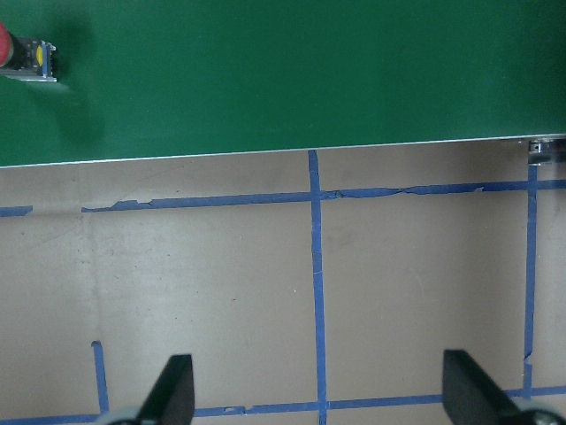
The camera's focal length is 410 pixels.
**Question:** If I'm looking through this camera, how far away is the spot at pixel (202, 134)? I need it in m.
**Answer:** Approx. 0.360 m

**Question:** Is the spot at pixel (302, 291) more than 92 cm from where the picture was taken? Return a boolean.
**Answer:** False

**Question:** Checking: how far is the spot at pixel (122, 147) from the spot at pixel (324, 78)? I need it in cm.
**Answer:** Approx. 18.7 cm

